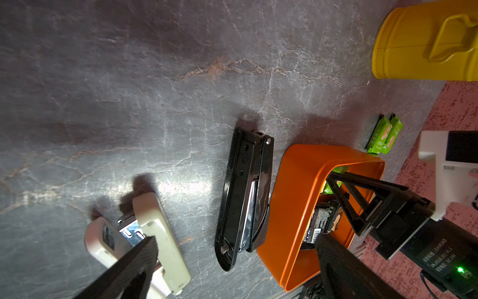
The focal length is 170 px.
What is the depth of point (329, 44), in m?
0.202
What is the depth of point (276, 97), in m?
0.186
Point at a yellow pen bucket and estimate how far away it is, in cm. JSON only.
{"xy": [424, 41], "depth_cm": 20.6}
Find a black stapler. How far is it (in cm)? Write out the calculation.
Location: (246, 197)
Endpoints: (235, 264), (258, 132)
Size in pixels = sqrt((258 - 235)^2 + (264 - 132)^2) = 134 px
Physical size: about 13.7 cm
Depth = focal length * physical size / size in pixels = 170 * 13.7 / 134 = 17.4 cm
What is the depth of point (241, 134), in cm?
16.4
